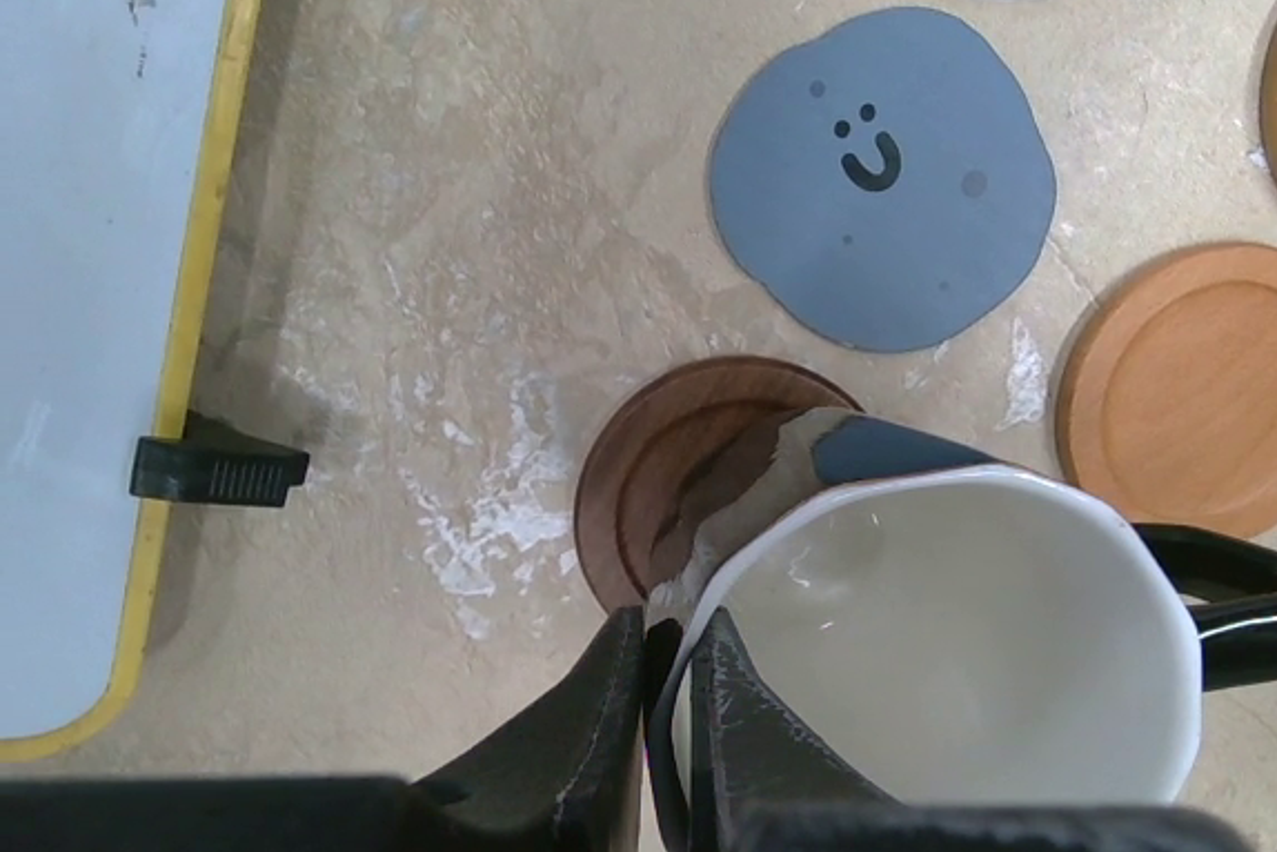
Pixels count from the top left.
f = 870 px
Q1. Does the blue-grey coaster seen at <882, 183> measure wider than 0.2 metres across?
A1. no

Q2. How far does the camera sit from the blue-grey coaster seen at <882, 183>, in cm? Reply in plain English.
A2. Along the camera's viewing axis, the blue-grey coaster seen at <882, 183> is 22.2 centimetres out.

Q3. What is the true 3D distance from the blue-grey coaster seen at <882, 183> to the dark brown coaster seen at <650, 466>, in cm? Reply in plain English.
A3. The dark brown coaster seen at <650, 466> lies at a distance from the blue-grey coaster seen at <882, 183> of about 9.5 centimetres.

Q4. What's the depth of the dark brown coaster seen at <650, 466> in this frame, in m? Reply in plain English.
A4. The distance from the camera to the dark brown coaster seen at <650, 466> is 0.232 metres.

